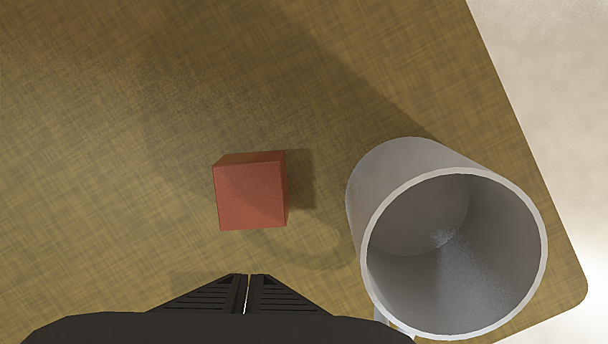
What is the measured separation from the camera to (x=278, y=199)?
263 mm

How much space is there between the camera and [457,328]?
0.22 meters

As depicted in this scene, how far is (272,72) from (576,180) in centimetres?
22.4

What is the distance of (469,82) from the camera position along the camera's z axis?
0.29m

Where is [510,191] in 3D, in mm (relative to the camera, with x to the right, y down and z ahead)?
(99, 9, 206)

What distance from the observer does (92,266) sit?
0.32 metres

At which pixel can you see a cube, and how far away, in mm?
(252, 190), 262 mm

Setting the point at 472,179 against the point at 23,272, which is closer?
the point at 472,179

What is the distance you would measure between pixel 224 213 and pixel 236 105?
7.6cm

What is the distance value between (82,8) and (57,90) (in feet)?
0.19

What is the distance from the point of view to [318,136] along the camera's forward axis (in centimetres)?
29.6

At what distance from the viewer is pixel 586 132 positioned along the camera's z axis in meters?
0.29

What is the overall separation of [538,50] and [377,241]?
0.17 m

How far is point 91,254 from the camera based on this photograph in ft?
1.05

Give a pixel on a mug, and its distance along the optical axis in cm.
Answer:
[442,240], 30.7 cm

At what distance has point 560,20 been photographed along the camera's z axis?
27.9cm

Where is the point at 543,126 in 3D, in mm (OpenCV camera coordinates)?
(163, -31, 294)

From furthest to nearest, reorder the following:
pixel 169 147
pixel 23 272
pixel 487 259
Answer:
pixel 23 272, pixel 169 147, pixel 487 259

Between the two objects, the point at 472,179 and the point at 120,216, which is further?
the point at 120,216
